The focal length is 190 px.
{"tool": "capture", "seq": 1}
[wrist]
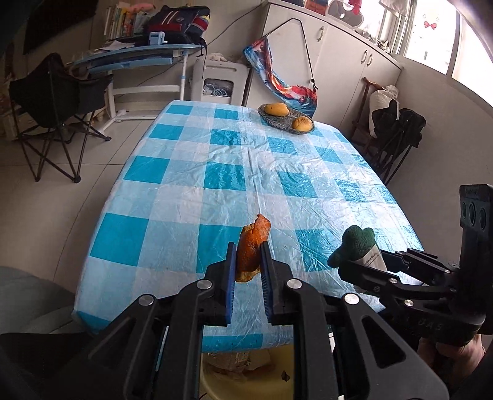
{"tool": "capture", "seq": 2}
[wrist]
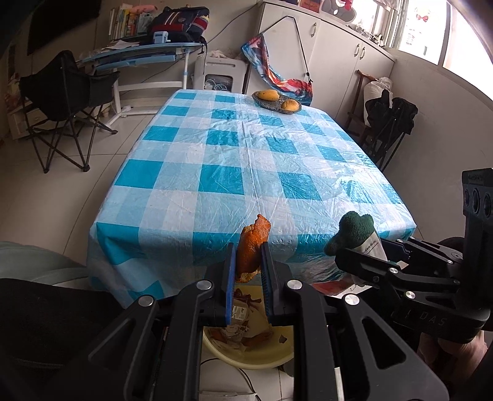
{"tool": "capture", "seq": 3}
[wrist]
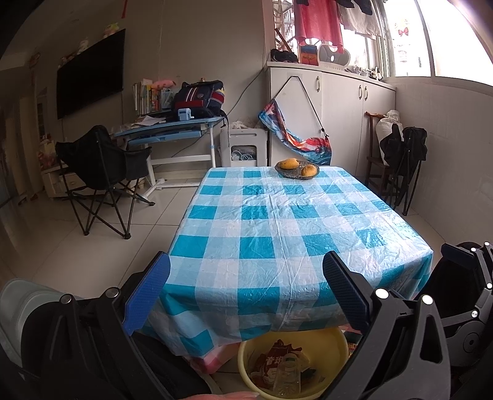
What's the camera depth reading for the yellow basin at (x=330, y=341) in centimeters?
33.1 cm
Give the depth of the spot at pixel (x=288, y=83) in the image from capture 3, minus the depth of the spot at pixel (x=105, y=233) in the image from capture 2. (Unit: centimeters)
102.8 cm
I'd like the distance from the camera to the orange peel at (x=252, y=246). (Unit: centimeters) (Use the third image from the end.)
11.9 cm
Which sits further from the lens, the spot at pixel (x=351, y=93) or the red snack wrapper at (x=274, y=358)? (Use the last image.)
The spot at pixel (x=351, y=93)
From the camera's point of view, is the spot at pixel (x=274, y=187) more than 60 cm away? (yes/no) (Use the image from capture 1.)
No
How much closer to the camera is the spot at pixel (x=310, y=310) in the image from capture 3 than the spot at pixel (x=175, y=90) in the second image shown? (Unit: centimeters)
104.6 cm
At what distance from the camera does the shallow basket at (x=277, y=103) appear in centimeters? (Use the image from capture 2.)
48.0 cm
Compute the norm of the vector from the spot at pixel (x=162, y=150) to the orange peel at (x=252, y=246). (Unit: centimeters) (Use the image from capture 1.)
22.9 cm
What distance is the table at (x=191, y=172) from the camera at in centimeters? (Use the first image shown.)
24.9 cm
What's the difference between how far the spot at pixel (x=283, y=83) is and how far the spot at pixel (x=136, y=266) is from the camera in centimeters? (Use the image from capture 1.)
92.5 cm
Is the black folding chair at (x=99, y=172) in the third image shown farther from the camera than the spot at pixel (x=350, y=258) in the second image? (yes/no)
Yes
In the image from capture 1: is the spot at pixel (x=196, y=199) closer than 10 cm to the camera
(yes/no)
No
